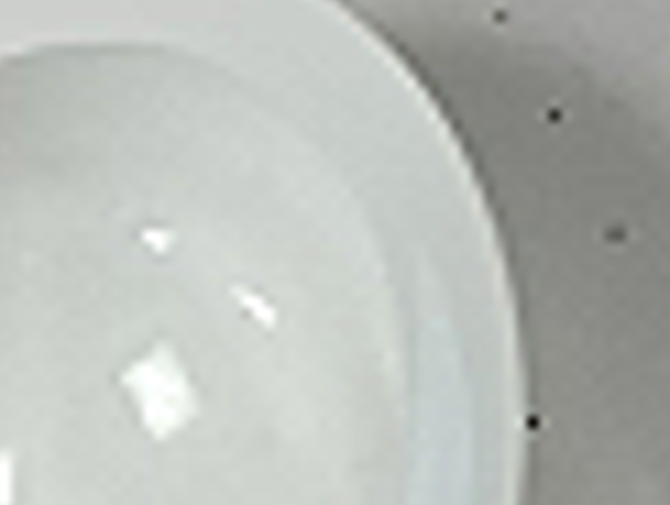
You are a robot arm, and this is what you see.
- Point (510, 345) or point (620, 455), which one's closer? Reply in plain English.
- Between point (620, 455) and point (510, 345), the one that comes first in depth is point (510, 345).
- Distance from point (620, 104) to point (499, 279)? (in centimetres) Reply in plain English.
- The distance from point (499, 279) to point (620, 104) is 8.4 centimetres.
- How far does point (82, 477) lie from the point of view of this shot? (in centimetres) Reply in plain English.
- Measured from the camera, point (82, 477) is 18.2 centimetres away.
